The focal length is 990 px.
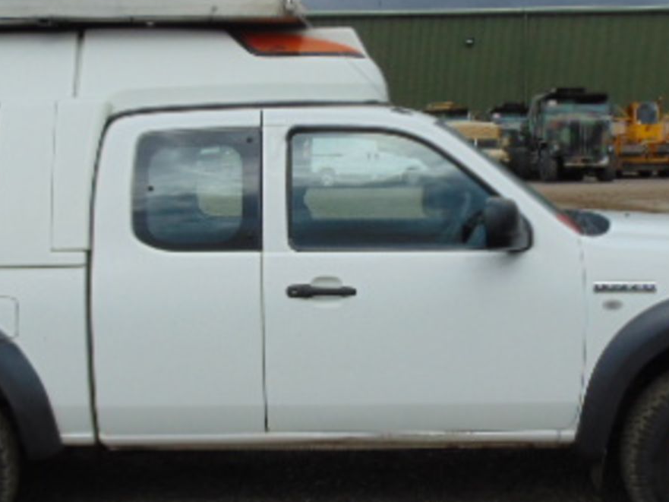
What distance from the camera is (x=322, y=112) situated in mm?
3894

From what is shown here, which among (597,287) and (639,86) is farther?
(639,86)

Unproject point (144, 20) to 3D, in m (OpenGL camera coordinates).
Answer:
(-0.77, 0.93, -3.97)

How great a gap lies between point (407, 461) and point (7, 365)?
214cm

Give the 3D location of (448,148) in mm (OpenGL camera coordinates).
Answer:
(440, 399, -3905)

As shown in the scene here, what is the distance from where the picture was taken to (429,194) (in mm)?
3882

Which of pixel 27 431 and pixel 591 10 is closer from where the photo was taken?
pixel 27 431

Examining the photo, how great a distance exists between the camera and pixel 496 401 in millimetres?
3828

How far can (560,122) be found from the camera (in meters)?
27.9

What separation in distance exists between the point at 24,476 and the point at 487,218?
263cm

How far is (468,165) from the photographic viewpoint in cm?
389

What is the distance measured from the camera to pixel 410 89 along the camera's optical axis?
37.1m

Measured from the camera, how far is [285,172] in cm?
382

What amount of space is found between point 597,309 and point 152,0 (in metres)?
2.11

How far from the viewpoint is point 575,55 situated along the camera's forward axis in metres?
36.6

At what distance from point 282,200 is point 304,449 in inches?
40.6

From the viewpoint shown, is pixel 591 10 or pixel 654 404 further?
pixel 591 10

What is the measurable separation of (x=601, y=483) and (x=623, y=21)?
114 ft

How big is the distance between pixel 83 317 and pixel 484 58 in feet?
113

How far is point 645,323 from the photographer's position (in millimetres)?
3777

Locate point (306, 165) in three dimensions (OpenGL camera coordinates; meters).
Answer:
(-0.11, 0.33, -3.84)
